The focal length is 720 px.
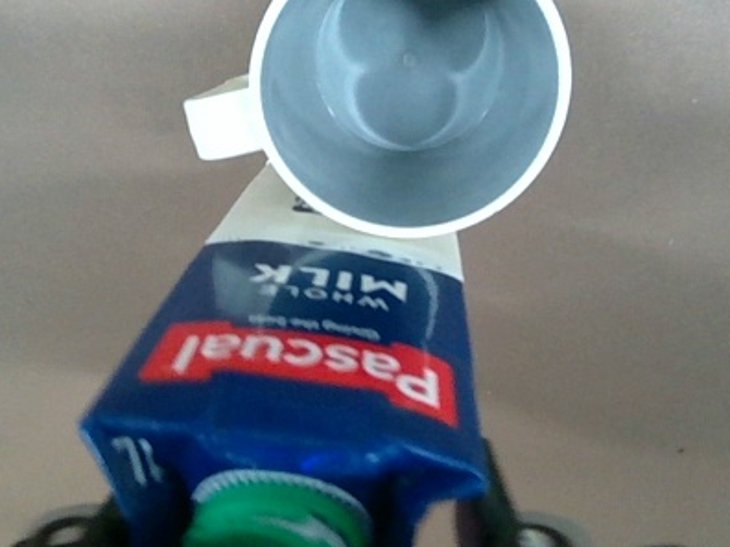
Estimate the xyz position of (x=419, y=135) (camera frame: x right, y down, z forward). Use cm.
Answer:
(2.1, -5.5, 28.0)

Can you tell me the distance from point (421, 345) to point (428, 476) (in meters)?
0.032

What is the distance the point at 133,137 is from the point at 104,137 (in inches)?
0.49

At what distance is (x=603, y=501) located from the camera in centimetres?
33.7

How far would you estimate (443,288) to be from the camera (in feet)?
0.557

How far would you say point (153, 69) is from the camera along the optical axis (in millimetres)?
277

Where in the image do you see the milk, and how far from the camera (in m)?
[297,468], 0.114 m

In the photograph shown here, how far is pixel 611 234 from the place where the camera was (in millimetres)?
289

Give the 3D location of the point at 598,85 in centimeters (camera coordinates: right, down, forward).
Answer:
(8.9, -7.2, 26.8)

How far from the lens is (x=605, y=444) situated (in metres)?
0.326

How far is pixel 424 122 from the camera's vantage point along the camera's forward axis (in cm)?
27.8

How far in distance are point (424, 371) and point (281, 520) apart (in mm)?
39

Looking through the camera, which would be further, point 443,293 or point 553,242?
point 553,242

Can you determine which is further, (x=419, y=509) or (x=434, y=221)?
(x=434, y=221)

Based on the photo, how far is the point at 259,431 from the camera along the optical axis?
0.113 m

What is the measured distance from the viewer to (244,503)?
112 millimetres

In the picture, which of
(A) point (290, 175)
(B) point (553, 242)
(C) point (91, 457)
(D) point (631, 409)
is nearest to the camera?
(A) point (290, 175)

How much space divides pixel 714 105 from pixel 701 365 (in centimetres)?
11.1
